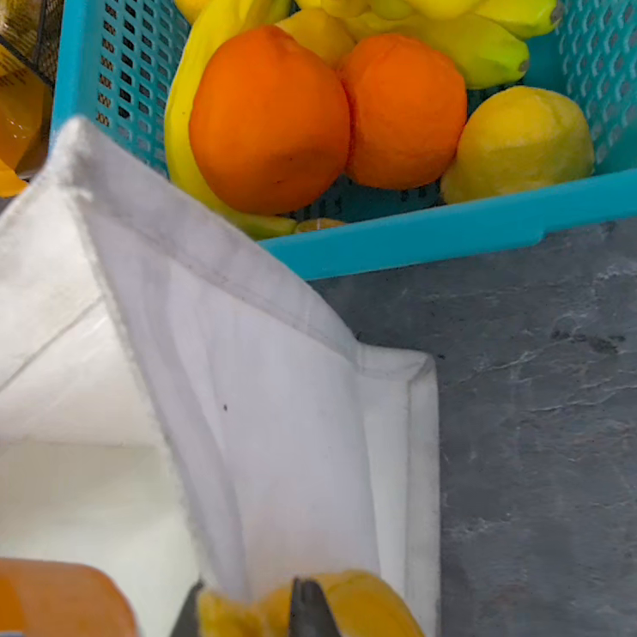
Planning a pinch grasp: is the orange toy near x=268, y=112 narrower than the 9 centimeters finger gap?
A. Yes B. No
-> A
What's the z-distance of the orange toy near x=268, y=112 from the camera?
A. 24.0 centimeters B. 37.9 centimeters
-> A
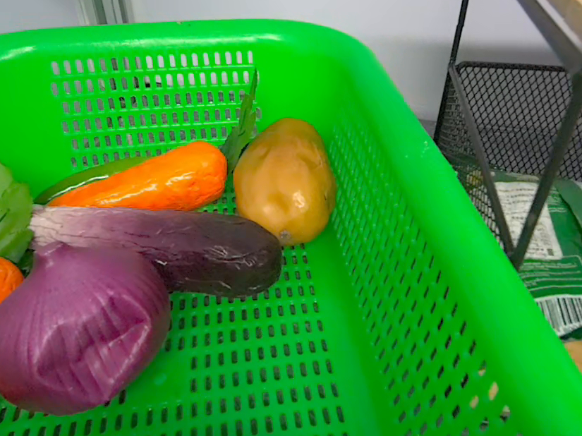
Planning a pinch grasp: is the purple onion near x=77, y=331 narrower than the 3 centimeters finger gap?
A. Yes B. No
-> B
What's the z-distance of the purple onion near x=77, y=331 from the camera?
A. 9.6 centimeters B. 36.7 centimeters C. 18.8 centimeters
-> C
